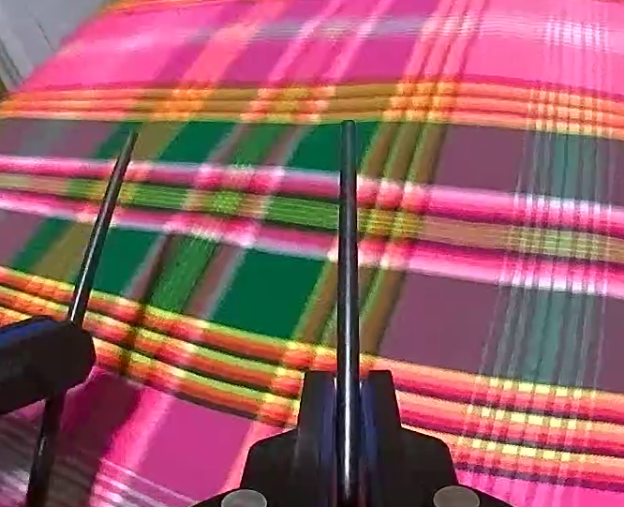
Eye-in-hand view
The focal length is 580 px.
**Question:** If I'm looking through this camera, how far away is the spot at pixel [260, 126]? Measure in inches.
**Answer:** About 10.9 inches.

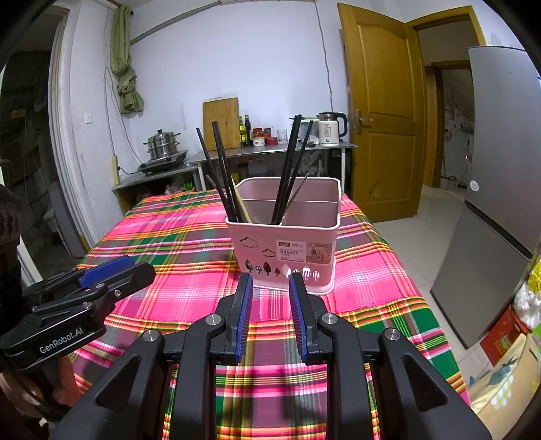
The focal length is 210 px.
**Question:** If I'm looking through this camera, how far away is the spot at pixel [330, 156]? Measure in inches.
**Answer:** About 65.7 inches.

